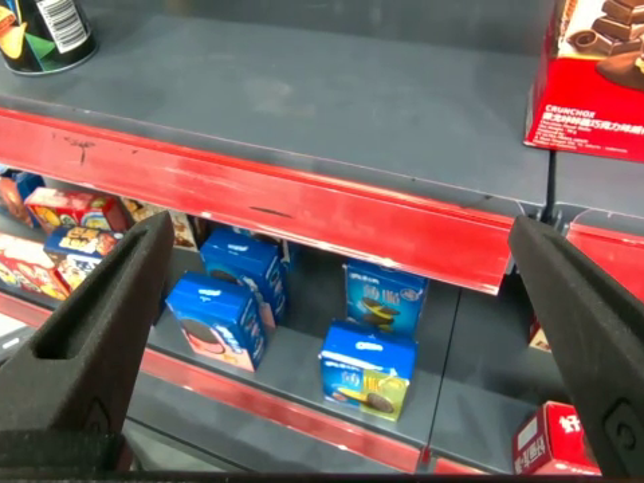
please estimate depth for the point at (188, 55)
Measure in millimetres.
324
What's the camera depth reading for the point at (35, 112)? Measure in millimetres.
290
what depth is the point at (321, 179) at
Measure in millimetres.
232
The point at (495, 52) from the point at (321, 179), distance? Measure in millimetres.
167
